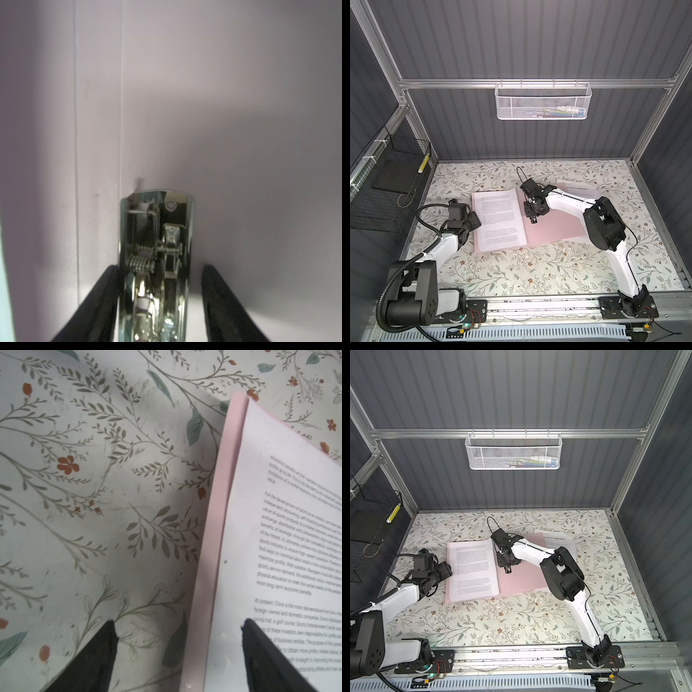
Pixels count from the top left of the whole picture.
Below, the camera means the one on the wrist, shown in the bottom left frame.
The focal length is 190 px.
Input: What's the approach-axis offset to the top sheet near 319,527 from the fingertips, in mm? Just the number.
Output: 98
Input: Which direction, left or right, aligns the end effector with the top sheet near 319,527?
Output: right
